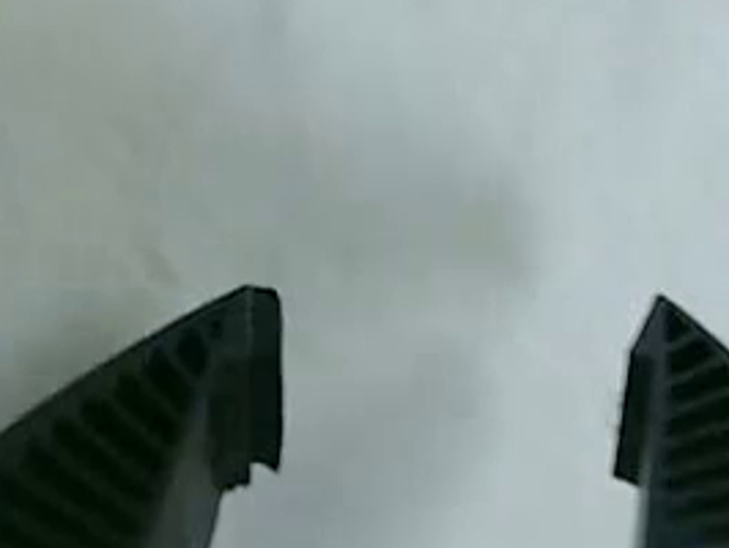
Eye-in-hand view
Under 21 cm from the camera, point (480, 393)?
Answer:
Yes.
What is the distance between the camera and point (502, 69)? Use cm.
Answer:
14.8 cm.
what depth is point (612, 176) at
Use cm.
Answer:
15.0 cm.
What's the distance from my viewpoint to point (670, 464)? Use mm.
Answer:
104 mm.
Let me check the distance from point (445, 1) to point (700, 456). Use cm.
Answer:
6.7 cm.
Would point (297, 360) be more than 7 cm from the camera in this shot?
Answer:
Yes.
